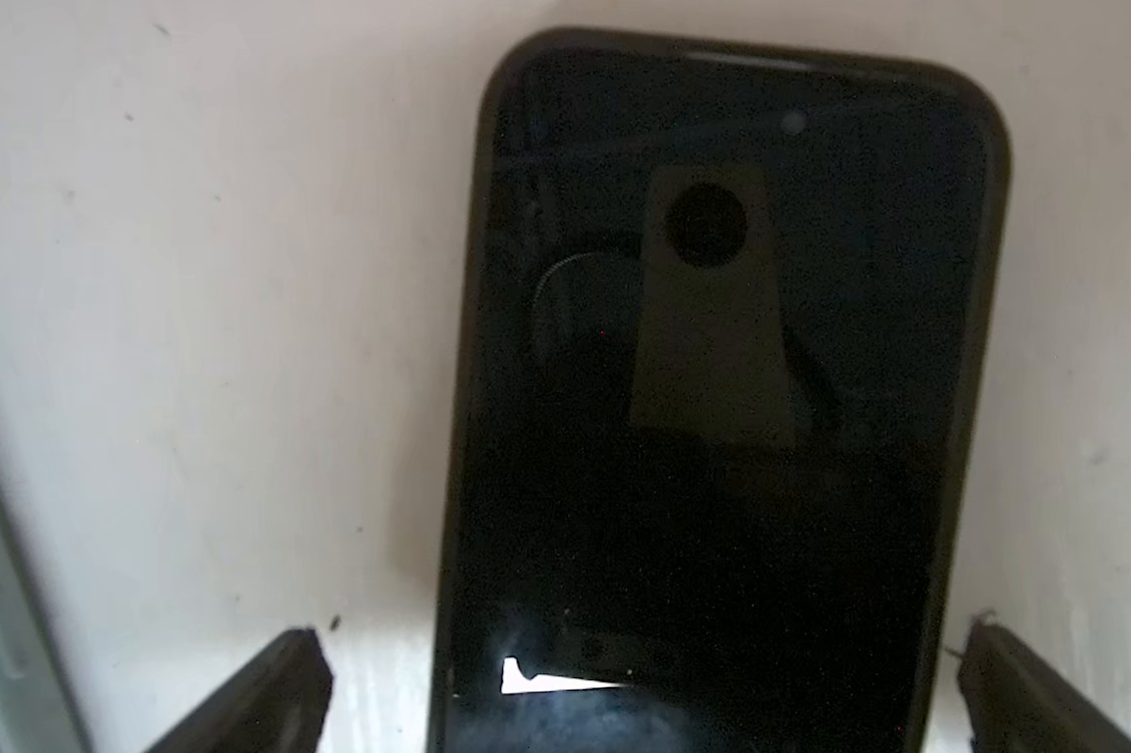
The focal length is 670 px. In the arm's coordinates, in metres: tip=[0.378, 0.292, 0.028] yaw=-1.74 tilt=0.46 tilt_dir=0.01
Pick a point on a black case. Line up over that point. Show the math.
Black case: at (720, 378)
Where the gripper would land: (641, 632)
Offset right in the image ~ 0.012 m
Offset up in the image ~ 0.037 m
Image right, in the arm's axes = (cos(yaw), sin(yaw)) = (cos(-1.74), sin(-1.74)) = (-0.168, -0.986)
Image up, in the arm's axes = (-sin(yaw), cos(yaw)) = (0.986, -0.168)
Move = offset right * image right + offset up * image up = 0.012 * (-0.168, -0.986) + 0.037 * (0.986, -0.168) = (0.034, -0.018) m
Goal = tip + move = (0.378, 0.292) + (0.034, -0.018) = (0.412, 0.274) m
Distance to move = sqrt(0.034**2 + (-0.018)**2) = 0.038 m
Already lined up (within 0.02 m)? 0.038 >= 0.02, so no
